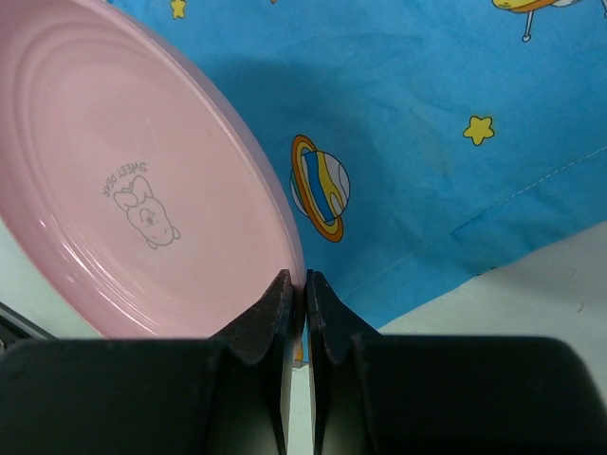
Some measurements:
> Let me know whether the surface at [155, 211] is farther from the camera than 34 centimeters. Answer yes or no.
no
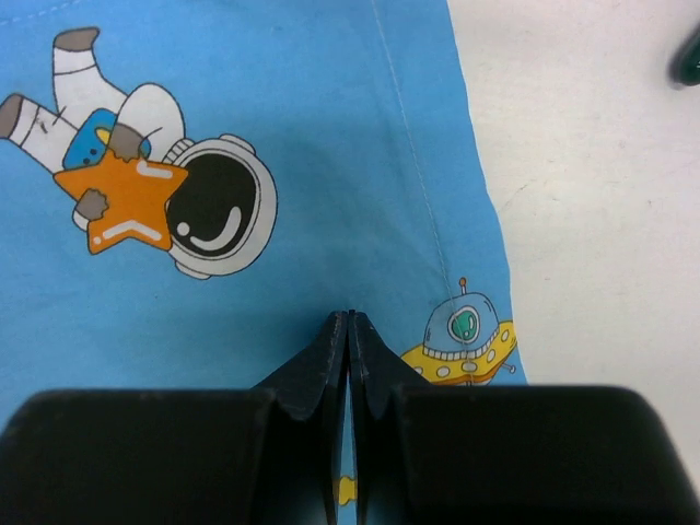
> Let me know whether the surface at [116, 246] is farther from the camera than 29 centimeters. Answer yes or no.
no
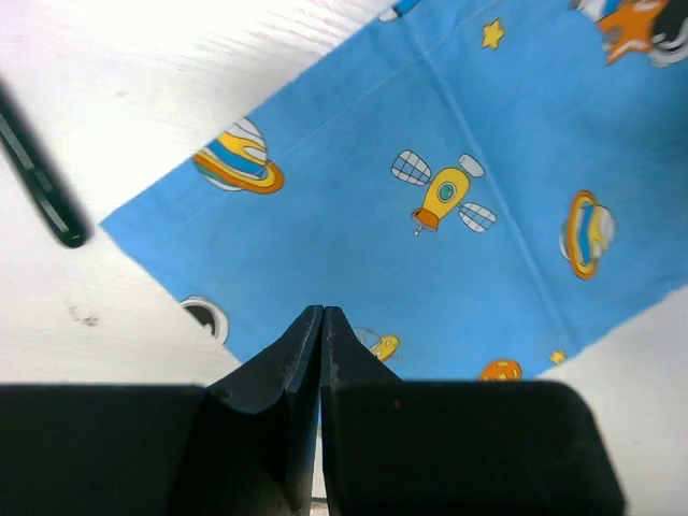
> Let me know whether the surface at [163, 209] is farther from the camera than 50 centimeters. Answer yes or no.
no
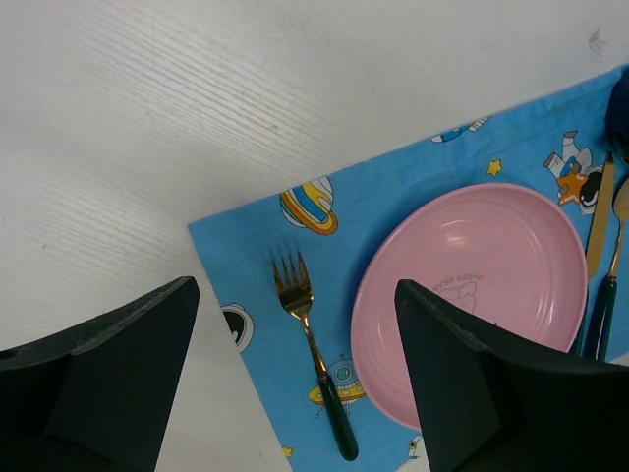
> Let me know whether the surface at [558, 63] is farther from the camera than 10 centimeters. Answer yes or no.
yes
